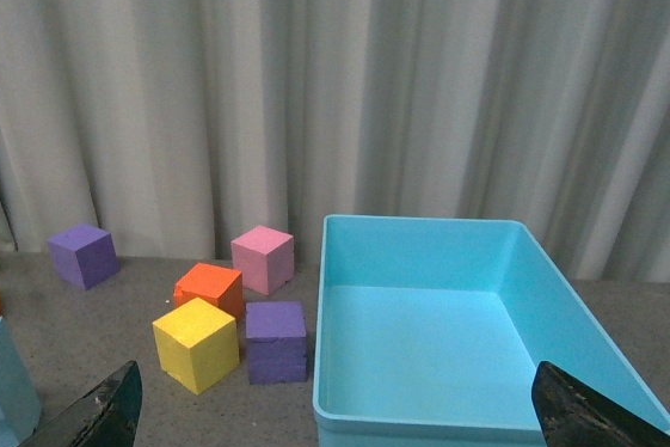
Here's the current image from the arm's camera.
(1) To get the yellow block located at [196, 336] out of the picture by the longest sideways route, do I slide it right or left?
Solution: right
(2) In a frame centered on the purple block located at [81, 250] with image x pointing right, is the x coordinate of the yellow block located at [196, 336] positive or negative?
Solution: positive
